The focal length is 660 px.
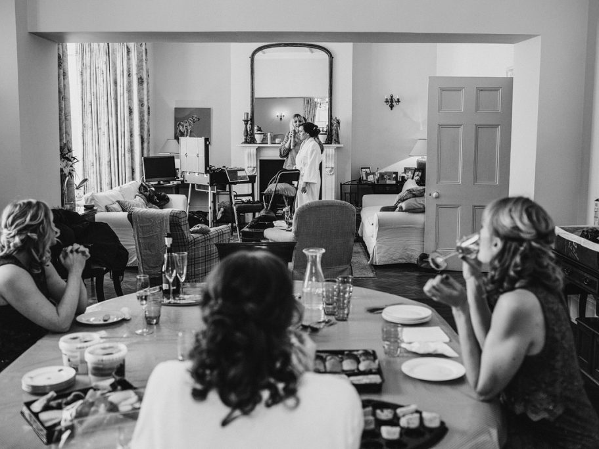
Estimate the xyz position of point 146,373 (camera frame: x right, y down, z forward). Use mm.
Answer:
(-459, 445, 1983)

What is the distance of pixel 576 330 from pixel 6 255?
328 cm

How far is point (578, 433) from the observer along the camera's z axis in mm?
1817

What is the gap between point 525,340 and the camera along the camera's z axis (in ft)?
5.78

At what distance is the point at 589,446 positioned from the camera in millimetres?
1803

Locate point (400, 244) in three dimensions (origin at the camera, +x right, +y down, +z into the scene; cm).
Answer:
(109, 21, 720)

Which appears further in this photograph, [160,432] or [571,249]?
[571,249]

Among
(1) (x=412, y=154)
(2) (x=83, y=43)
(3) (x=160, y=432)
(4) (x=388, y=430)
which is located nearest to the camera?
(3) (x=160, y=432)

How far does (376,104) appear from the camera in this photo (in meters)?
11.5

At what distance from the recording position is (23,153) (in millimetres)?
4948

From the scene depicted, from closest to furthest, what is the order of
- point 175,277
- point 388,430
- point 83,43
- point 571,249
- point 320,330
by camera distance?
point 388,430, point 320,330, point 175,277, point 571,249, point 83,43

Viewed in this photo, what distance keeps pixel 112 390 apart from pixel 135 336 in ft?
1.96

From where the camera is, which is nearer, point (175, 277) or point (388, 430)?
point (388, 430)

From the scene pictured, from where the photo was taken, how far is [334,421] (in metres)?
1.19

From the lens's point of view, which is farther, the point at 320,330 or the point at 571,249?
the point at 571,249

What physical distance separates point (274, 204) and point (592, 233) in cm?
479

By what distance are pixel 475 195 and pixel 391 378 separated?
200 inches

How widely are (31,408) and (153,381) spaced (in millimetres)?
612

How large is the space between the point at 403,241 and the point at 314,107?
486 centimetres

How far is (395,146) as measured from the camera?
11.6 meters

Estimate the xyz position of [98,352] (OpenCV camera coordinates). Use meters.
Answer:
(-0.57, 0.36, 1.88)

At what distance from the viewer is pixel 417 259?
718 cm

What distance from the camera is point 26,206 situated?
2.44 meters
